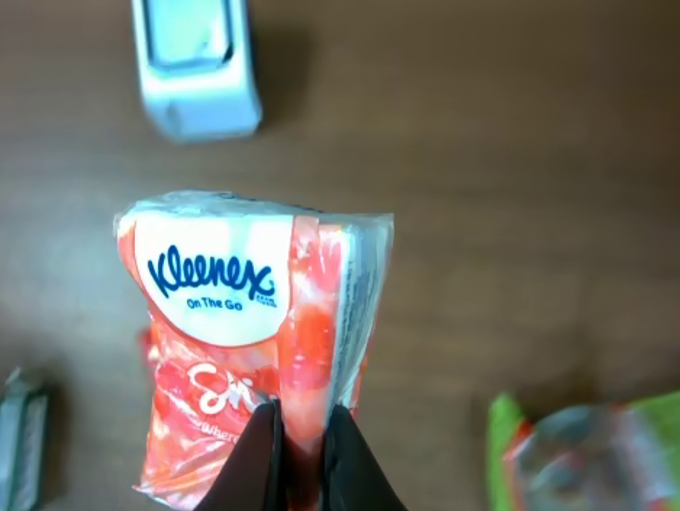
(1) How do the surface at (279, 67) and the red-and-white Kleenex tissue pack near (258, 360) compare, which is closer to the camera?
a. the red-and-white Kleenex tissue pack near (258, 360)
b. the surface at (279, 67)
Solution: a
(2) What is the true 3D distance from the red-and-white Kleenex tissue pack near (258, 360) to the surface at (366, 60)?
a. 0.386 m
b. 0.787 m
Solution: a
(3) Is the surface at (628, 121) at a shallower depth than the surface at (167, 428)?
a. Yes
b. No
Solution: b
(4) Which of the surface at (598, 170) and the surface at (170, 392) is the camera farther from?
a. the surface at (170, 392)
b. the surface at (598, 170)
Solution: b
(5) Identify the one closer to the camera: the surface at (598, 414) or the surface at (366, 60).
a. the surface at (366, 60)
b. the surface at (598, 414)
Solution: b
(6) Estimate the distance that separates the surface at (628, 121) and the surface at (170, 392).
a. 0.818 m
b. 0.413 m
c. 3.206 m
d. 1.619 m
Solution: b
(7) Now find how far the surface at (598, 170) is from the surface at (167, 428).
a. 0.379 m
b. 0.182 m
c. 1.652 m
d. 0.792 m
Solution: a
